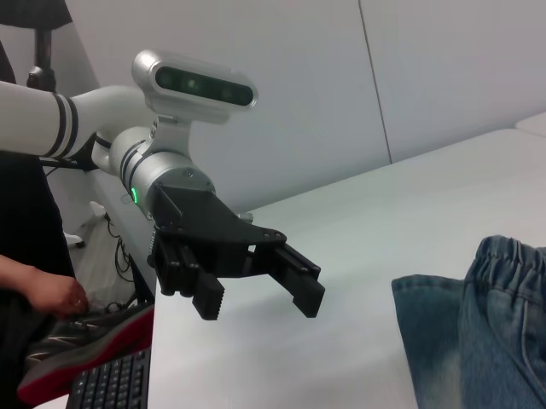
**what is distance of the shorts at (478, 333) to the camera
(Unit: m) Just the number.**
0.389

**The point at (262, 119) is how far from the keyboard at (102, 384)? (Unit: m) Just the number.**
0.443

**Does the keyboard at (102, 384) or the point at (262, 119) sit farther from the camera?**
point at (262, 119)

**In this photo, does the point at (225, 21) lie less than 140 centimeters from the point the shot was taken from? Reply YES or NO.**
YES

